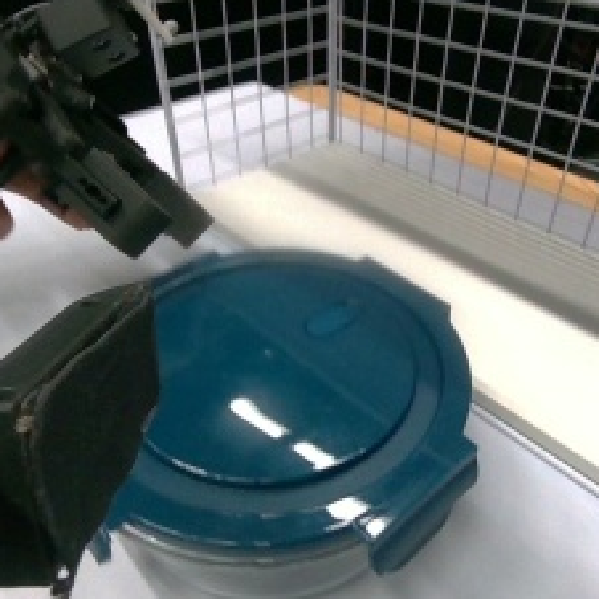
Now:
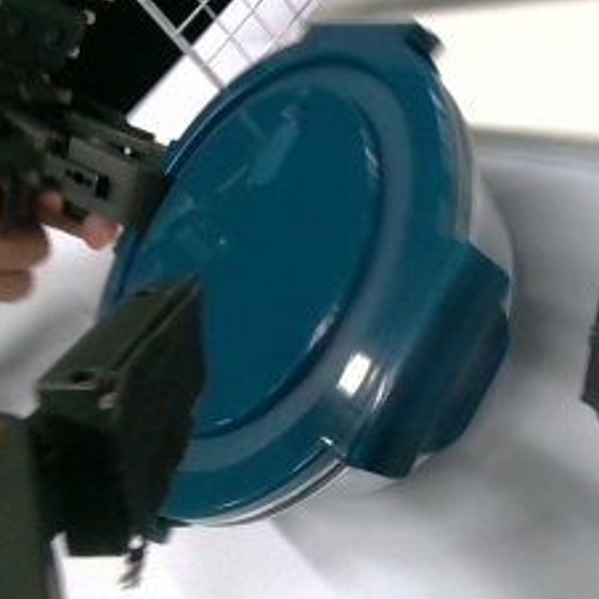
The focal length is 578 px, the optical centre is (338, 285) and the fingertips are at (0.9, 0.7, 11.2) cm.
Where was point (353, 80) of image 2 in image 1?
[407, 321]
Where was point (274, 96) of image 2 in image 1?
[338, 284]
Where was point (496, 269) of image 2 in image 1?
[475, 473]
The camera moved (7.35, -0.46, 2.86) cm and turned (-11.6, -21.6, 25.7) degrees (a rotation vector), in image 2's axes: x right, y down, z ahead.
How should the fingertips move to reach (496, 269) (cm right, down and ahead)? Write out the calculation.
Match in image 1: (475, 473)
Lens distortion: small
Corrected for the turn = (475, 473) rotated by (11.6, 21.6, -25.7) degrees = (783, 234)
Disparity in x = 783 - 496 = 287 px
Pixels from centre = 783 - 338 = 445 px
Depth = (focal length * move right - pixels from centre * move ahead) / disparity = (578 * 7.35 - 445 * 2.86) / 287 = (4248.3 - 1272.7) / 287 = 2975.6 / 287 = 10.4 cm
Right of the camera = (x - centre x) * depth / focal length = (496 - 338) * 10.4 / 578 = 2.8 cm
Down from the camera = (y - centre y) * depth / focal length = (269 - 285) * 10.4 / 578 = -0.3 cm
From the fingertips = (right, down, depth) - fingertips = (2.8, -0.3, 10.4) - (0.9, 0.7, 11.2) = (1.9, -1.0, -0.8) cm
If I closed now, would that point be between the fingertips? maybe
